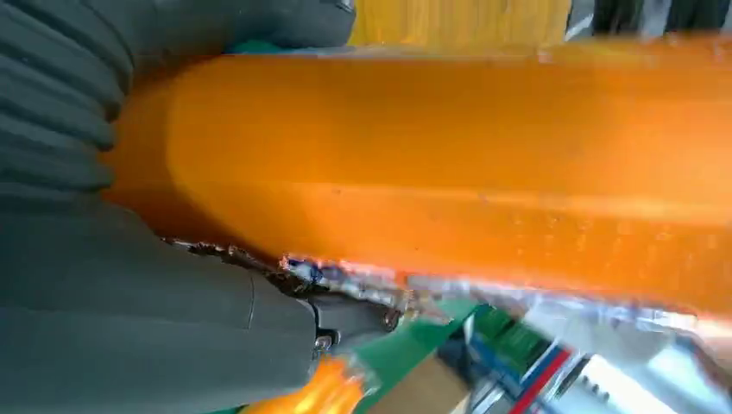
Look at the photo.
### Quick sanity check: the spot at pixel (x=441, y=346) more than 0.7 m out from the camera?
Yep.

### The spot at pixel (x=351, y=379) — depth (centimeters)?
Maybe 50.1 cm.

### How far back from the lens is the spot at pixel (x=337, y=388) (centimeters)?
47.7 cm from the camera.

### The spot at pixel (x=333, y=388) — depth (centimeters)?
The spot at pixel (x=333, y=388) sits about 46.5 cm away.

